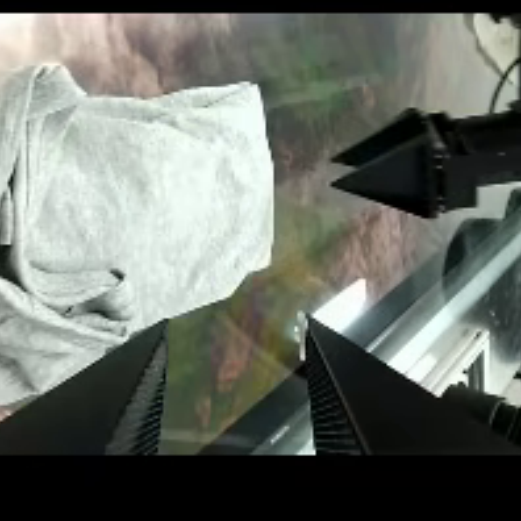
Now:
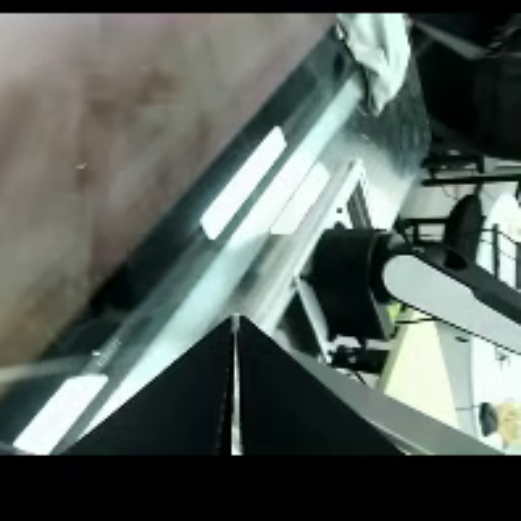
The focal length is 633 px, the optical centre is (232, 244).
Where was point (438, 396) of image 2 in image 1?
out of view
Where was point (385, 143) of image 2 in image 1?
[507, 323]
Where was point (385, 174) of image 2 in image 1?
[502, 351]
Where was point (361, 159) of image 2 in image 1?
[487, 331]
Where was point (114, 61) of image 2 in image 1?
[342, 209]
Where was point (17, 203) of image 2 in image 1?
[262, 296]
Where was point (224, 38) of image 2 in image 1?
hidden
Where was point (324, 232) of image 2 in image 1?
[449, 386]
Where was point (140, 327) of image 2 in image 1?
[304, 419]
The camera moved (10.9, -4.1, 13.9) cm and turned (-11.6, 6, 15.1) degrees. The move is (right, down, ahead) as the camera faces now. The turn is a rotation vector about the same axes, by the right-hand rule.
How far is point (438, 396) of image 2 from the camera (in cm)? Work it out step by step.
Same point in image 1: out of view, so can't triangulate
Depth ≈ 113.7 cm
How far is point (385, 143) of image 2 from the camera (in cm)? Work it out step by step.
Same point in image 1: (507, 323)
Lens distortion: small
Corrected for the turn = (507, 323) rotated by (11.6, -6, -15.1) degrees = (427, 132)
Parallax in x = 427 − 385 = 42 px
Pixels from centre = 427 − 232 = 195 px
Depth = (focal length × move right − pixels from centre × move ahead) ÷ parallax = (633 × 10.9 − 195 × 13.9) ÷ 42 = (6899.7 − 2710.5) ÷ 42 = 4189.2 ÷ 42 = 99.7 cm
